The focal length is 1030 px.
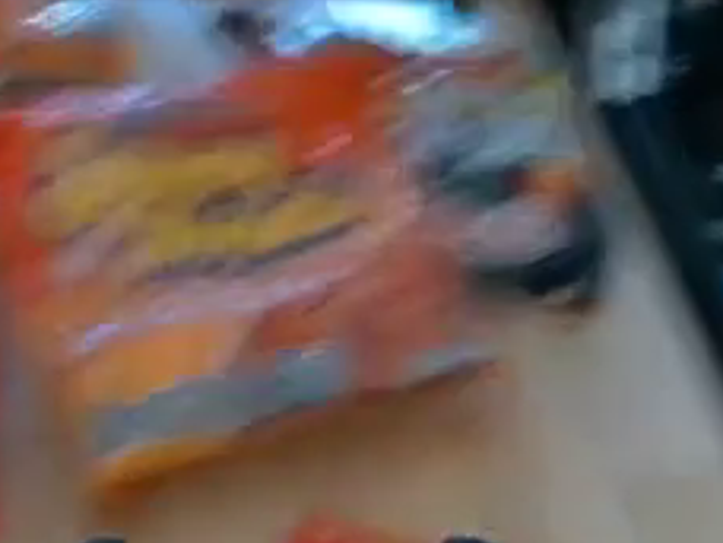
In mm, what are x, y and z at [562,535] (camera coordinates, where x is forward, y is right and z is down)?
(302, 57, 76)

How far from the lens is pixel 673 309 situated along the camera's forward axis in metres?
0.39

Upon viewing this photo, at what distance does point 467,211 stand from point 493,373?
0.203 ft

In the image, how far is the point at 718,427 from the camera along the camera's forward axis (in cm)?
34.8

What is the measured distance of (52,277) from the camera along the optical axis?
0.27 m

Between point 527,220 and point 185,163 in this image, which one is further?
point 527,220

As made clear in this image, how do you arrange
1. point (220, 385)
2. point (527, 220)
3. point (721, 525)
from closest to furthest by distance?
1. point (220, 385)
2. point (721, 525)
3. point (527, 220)

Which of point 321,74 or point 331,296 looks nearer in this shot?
point 331,296

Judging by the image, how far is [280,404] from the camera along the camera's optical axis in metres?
0.27

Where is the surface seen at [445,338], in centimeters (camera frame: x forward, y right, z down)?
(29.8, 2.2, 1.9)

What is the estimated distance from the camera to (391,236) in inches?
11.61

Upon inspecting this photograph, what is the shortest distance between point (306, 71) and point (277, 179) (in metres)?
0.04

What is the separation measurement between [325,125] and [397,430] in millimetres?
94

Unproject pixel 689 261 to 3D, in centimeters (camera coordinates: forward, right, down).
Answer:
(40.2, 11.7, -0.2)

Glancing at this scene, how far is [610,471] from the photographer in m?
0.33

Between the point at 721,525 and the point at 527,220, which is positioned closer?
the point at 721,525

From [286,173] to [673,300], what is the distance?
0.16 m

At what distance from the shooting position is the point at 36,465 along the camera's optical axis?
27.9cm

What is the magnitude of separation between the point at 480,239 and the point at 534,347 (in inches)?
1.66

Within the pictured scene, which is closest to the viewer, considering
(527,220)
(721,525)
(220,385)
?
(220,385)

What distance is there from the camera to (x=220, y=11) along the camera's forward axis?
18.38 inches

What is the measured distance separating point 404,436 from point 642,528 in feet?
0.24

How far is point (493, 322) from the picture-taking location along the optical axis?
0.36 m
